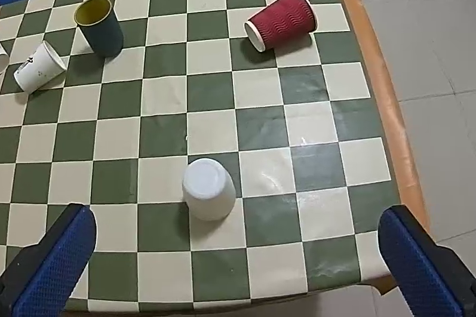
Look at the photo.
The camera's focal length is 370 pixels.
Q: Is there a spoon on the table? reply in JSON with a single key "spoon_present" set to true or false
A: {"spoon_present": false}
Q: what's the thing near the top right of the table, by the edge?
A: It's a red ribbed cup lying on its side.
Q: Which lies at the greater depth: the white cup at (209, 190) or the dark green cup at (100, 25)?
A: dark green cup
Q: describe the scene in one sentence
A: Several cups, some upright and some tipped over, sit on a green and cream checkered tabletop, with two blue textured gripper fingers at the bottom corners.
